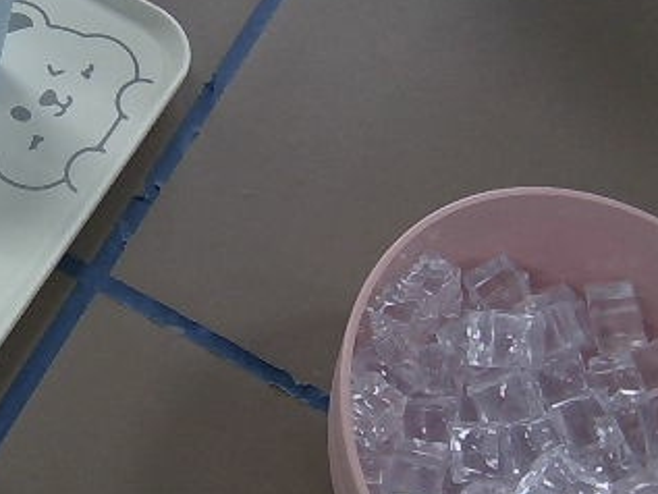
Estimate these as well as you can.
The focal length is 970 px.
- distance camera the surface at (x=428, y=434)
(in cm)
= 37.0
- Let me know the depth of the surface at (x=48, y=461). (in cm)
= 37.7
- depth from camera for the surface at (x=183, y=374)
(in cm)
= 41.4
